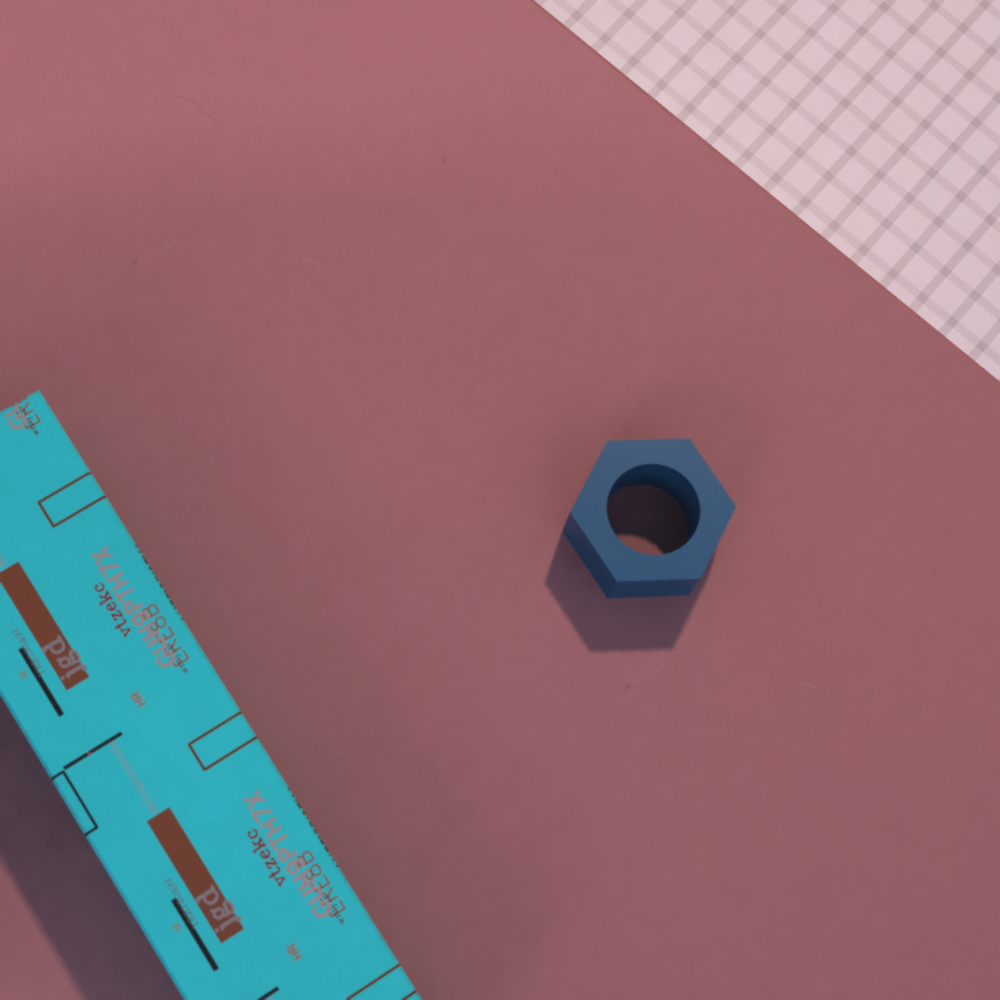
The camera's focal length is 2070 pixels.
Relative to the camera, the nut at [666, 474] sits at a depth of 22 in.
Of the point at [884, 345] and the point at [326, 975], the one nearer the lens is the point at [326, 975].
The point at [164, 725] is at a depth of 20 in.
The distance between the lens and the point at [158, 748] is 20 in.
